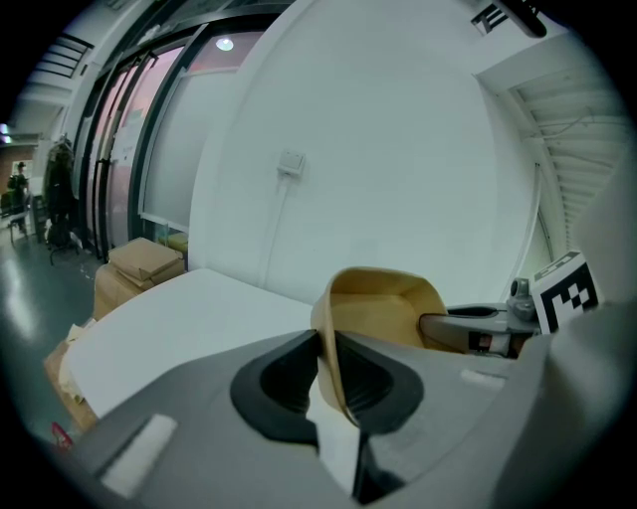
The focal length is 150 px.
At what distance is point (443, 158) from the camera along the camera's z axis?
46.9 centimetres

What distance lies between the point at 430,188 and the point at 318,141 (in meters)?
0.478

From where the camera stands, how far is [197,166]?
27.93 inches

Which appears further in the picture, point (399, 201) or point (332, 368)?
point (399, 201)

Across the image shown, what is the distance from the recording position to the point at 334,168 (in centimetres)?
48.6

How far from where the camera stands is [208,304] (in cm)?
38.9

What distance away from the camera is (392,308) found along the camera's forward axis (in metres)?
0.165

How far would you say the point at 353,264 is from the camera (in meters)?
0.590

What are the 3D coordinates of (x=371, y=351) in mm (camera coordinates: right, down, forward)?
(28, 53, 72)

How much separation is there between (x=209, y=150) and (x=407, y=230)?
0.834 m

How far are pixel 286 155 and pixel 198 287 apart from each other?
547 millimetres

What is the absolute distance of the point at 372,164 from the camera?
48.1 centimetres

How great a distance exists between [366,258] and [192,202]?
732 millimetres

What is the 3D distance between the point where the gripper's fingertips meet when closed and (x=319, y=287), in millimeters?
510

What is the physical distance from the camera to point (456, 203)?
53.1cm

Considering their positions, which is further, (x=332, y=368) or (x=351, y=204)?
(x=351, y=204)

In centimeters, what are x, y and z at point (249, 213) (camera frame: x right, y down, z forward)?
(-26.6, -16.0, 52.1)

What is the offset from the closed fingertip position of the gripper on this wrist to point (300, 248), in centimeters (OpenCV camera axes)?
(-8.5, -8.3, 45.8)

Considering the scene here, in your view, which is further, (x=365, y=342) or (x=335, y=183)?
(x=335, y=183)

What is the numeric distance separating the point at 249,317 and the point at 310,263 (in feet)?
0.956

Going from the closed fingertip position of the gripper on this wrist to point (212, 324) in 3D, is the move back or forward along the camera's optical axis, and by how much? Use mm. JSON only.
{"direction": "forward", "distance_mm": 224}

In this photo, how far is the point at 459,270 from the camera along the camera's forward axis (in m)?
0.641

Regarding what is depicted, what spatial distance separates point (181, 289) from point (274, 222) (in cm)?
40.4

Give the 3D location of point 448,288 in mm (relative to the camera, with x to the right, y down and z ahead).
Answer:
(698, 180, 665)

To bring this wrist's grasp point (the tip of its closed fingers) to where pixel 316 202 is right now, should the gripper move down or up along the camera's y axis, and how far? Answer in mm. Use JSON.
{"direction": "up", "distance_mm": 246}
